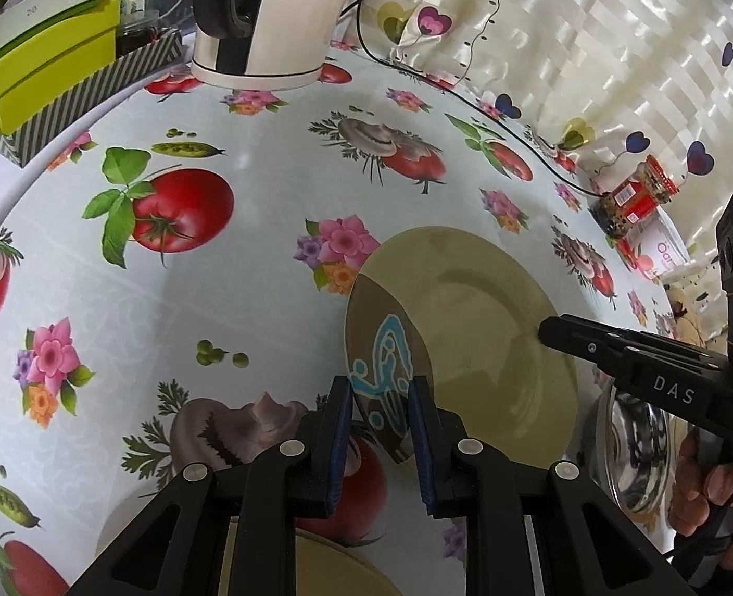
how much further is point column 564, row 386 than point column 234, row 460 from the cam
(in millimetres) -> Estimated 43 millimetres.
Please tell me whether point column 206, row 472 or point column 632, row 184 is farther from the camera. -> Looks like point column 632, row 184.
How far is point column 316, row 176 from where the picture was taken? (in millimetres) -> Around 205 millimetres.
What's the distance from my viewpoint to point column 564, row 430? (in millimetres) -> That's 144 millimetres.
